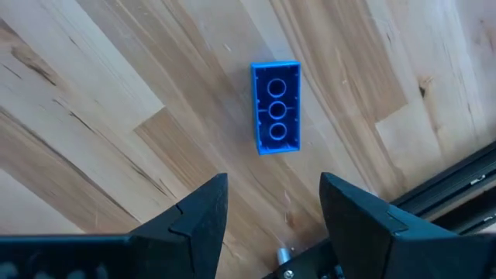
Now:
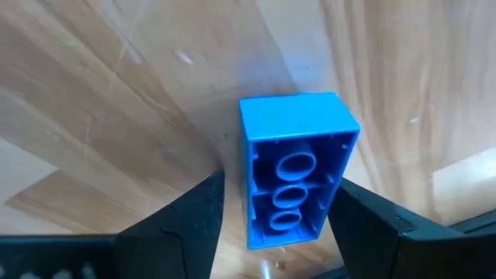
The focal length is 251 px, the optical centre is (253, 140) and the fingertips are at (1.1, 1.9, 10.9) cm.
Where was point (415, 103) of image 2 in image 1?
[340, 71]
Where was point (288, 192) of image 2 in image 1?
[276, 108]
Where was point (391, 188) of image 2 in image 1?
[351, 137]
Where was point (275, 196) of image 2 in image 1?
[269, 109]
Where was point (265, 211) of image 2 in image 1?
[266, 118]
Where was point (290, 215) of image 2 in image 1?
[280, 126]
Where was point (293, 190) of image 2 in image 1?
[278, 105]
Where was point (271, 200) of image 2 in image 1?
[268, 112]
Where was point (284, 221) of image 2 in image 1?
[277, 132]
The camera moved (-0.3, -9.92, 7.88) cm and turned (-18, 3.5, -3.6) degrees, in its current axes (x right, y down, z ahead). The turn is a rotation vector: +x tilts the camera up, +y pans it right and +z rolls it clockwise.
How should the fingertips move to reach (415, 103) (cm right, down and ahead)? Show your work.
Same point in image 1: (340, 71)
Lens distortion: small
With the camera's turn undone = (340, 71) rotated by (18, -3.5, 3.6) degrees = (342, -16)
Disparity in y = -16 - 103 = -119 px
Pixels from centre = -16 - 140 = -156 px
Depth = (focal length × move down - pixels from centre × move ahead) / disparity = (251 × (-9.92) - (-156) × 7.88) / (-119) = (-2489.92 - (-1229.28)) / (-119) = -1260.64 / (-119) = 10.6 cm
Right of the camera = (x - centre x) × depth / focal length = (415 - 253) × 10.6 / 251 = 6.8 cm
Down from the camera = (y - centre y) × depth / focal length = (103 - 140) × 10.6 / 251 = -1.6 cm
From the fingertips = (right, down, depth) - fingertips = (6.8, -1.6, 10.6) - (1.1, 1.9, 10.9) = (5.7, -3.5, -0.3) cm
If I closed now, would that point be between the fingertips? no
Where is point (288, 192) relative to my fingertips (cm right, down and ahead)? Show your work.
Same point in image 1: (276, 108)
Lens distortion: small
With the camera's turn undone = (276, 108) rotated by (18, -3.5, 3.6) degrees = (267, 23)
Disparity in y = 23 - 192 = -169 px
Pixels from centre = 23 - 140 = -117 px
Depth = (focal length × move down - pixels from centre × move ahead) / disparity = (251 × (-9.92) - (-117) × 7.88) / (-169) = (-2489.92 - (-921.96)) / (-169) = -1567.96 / (-169) = 9.3 cm
Right of the camera = (x - centre x) × depth / focal length = (288 - 253) × 9.3 / 251 = 1.3 cm
Down from the camera = (y - centre y) × depth / focal length = (192 - 140) × 9.3 / 251 = 1.9 cm
From the fingertips = (right, down, depth) - fingertips = (1.3, 1.9, 9.3) - (1.1, 1.9, 10.9) = (0.2, 0.0, -1.6) cm
If I closed now, would that point be between the fingertips? yes
